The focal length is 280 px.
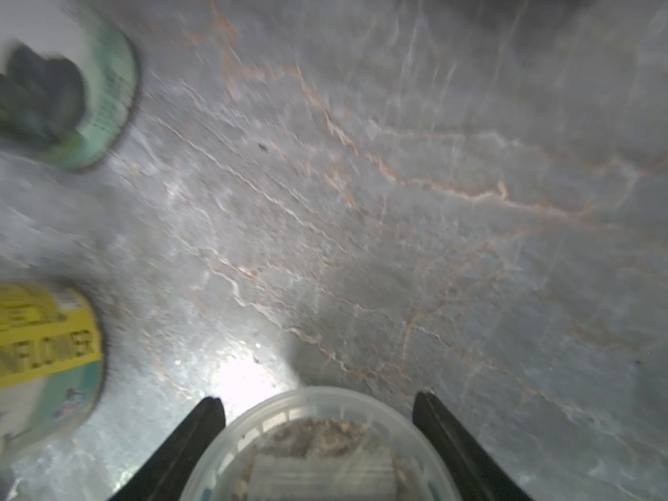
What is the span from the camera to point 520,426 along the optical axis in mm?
105

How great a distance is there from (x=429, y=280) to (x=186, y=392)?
0.396 ft

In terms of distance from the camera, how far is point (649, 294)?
0.101 m

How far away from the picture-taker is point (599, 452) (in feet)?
0.332

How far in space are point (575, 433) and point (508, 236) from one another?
67 millimetres

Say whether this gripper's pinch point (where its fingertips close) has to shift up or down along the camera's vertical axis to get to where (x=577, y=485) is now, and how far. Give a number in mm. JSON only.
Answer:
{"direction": "down", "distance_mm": 25}

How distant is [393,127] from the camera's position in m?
0.120

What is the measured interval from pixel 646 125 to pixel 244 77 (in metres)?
0.160

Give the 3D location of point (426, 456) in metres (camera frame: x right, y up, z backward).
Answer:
(0.023, -0.048, -0.072)

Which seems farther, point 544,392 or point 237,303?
point 237,303

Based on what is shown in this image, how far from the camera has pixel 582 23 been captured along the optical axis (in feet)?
0.360

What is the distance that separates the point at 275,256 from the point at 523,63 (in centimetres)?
12.3

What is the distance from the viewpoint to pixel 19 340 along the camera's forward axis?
10.6cm

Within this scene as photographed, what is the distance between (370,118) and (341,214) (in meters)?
0.041

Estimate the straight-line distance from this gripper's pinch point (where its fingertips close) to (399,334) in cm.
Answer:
4.1

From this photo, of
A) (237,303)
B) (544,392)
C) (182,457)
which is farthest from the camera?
(237,303)

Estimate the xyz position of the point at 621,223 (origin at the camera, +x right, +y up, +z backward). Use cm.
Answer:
(10.0, 0.9, -10.4)

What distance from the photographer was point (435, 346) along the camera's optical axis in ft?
0.367

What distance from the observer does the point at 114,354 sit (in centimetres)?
13.8

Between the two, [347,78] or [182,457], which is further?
[347,78]

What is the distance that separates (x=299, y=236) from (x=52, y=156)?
0.130 meters

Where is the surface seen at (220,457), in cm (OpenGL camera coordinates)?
(-2.8, -4.8, -6.8)

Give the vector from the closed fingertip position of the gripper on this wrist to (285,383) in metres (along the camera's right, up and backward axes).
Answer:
(-0.016, -0.004, -0.026)

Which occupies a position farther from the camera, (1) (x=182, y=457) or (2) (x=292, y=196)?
(2) (x=292, y=196)

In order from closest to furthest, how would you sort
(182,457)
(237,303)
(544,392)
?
1. (182,457)
2. (544,392)
3. (237,303)

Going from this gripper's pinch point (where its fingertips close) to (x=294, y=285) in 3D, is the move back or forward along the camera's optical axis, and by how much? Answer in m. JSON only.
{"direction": "forward", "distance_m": 0.028}

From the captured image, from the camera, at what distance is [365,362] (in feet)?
0.381
